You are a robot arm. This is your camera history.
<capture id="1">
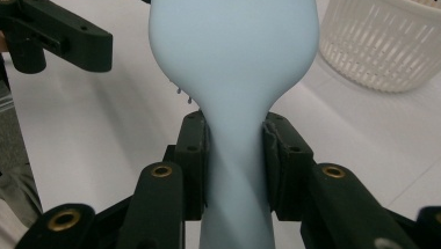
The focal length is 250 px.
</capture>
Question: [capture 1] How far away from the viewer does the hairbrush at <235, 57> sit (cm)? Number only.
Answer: 9.0

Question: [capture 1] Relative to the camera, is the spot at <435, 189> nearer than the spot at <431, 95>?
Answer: Yes

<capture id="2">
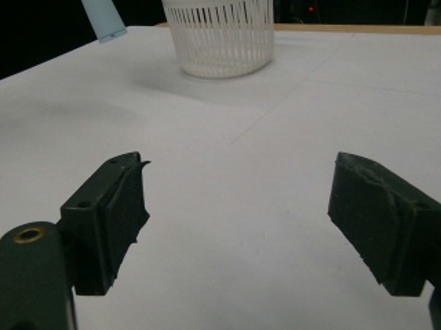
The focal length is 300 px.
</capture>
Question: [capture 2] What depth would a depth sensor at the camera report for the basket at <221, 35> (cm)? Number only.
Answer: 31.6

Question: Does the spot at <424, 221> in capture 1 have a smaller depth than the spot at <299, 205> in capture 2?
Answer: Yes

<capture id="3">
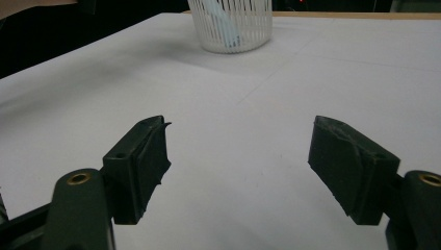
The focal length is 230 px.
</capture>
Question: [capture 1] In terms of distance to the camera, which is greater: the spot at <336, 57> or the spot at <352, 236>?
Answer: spot at <336, 57>

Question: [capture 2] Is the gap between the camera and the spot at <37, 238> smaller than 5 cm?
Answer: No

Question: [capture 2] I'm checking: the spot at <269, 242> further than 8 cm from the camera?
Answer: Yes

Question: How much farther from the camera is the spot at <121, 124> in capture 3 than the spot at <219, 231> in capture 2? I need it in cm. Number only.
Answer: 7.7

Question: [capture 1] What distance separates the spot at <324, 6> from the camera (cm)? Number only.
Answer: 36.3

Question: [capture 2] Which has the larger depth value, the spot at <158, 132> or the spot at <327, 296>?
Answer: spot at <158, 132>

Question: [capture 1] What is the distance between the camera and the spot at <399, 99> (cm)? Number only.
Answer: 26.1

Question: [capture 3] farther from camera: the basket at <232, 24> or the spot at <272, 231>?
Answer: basket at <232, 24>

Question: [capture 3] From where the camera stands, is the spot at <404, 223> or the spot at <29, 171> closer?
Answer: spot at <404, 223>

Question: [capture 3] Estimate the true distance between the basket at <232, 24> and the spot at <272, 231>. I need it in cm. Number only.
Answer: 27.2

